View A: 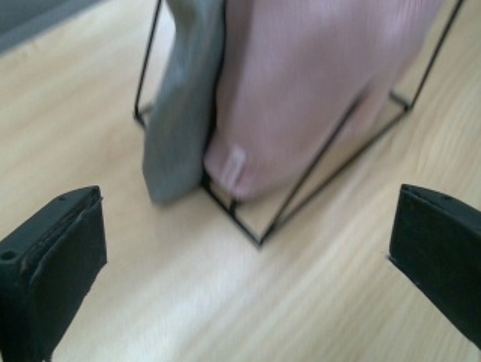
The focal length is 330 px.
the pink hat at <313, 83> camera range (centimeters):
15.2
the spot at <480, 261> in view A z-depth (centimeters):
7.1
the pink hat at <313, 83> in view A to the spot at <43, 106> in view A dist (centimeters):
25.8
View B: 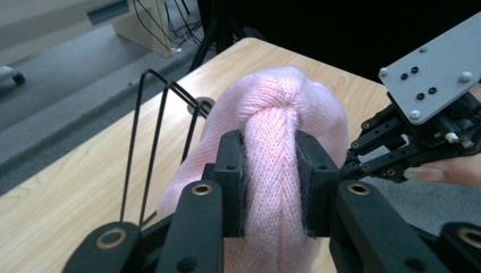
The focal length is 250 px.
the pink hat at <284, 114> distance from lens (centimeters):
10.0
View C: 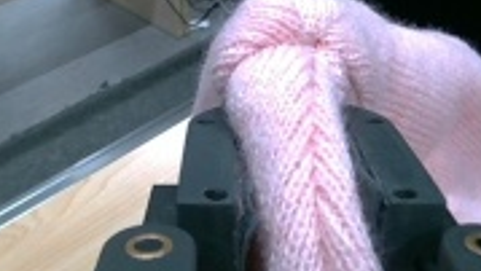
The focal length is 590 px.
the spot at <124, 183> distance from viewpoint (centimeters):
54.4
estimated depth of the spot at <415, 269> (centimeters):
8.1
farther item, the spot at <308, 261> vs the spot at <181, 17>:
spot at <181, 17>
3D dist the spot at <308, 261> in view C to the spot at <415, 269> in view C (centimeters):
1.5
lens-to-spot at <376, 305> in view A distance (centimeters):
21.9
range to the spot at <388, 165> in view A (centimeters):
27.3
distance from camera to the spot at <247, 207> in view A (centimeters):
24.9
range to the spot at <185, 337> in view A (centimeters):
20.3
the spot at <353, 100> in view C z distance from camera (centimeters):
11.1
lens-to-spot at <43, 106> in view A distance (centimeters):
28.9
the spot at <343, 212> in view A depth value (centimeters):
25.1
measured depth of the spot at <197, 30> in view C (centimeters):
188.3
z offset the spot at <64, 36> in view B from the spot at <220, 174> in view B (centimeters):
101.4
